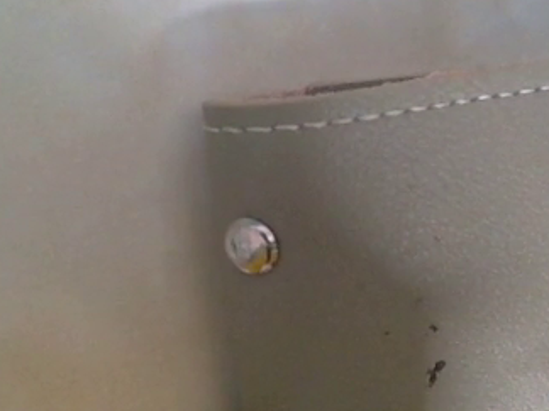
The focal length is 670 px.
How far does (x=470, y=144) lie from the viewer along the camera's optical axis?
0.078 meters

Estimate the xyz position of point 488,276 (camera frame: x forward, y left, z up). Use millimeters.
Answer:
(84, -28, -9)

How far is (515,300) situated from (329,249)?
0.095 ft

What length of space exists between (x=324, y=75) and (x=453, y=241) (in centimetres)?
2.7

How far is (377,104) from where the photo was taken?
74 mm

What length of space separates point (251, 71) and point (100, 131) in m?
0.019

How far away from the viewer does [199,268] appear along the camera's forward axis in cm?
8.6

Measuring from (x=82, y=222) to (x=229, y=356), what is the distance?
0.027 m

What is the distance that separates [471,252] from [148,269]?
0.041 m

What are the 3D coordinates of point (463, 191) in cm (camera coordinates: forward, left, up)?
(8.0, -2.3, 0.2)

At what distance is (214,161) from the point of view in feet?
0.253

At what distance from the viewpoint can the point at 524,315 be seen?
8.8cm

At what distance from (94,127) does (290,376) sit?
0.122ft

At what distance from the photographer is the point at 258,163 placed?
73 mm

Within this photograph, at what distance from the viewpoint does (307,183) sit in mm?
74

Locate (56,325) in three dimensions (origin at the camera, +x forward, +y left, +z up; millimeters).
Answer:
(82, 26, -15)

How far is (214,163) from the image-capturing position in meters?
0.077

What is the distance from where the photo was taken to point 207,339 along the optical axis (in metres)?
0.089
